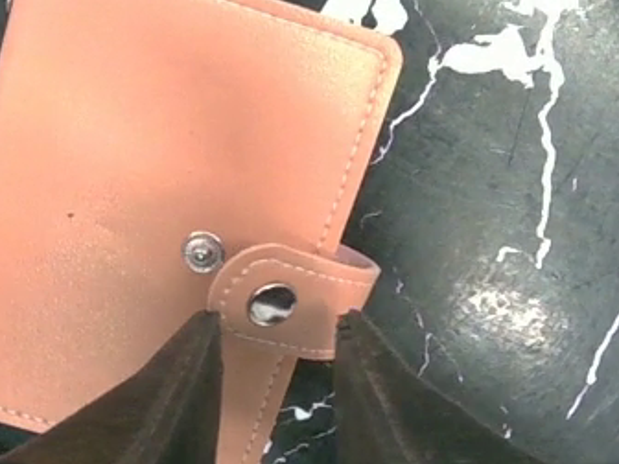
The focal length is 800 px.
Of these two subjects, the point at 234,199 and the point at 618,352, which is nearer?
the point at 234,199

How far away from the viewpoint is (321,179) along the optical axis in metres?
0.158

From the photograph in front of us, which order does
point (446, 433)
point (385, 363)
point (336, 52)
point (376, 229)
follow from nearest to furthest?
point (446, 433) < point (385, 363) < point (336, 52) < point (376, 229)

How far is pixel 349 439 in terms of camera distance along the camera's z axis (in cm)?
11.5

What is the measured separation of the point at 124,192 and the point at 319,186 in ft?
0.128

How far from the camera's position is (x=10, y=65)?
0.154m

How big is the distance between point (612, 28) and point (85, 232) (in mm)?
115

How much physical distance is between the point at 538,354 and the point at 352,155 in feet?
0.225

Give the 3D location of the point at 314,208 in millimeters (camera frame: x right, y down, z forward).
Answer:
(1, -5, 160)

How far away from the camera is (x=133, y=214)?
16.1 centimetres

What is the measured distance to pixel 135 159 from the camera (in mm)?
157

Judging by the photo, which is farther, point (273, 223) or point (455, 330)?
point (455, 330)

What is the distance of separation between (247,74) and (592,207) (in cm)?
8.0

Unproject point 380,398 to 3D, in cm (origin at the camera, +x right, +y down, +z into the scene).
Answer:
(0.9, 2.1, 9.9)

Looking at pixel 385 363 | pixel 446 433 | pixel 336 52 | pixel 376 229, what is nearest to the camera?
pixel 446 433

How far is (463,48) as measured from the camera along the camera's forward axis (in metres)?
0.166

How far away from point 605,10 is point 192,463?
121 millimetres

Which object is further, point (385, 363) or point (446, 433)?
point (385, 363)

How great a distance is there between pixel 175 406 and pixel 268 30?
7.8cm

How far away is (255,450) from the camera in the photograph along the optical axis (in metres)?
0.179

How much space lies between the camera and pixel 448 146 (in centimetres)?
17.2

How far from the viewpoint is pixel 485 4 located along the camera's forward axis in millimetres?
163

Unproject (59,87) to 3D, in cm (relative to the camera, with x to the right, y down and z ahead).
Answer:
(-4.9, -2.8, 15.4)
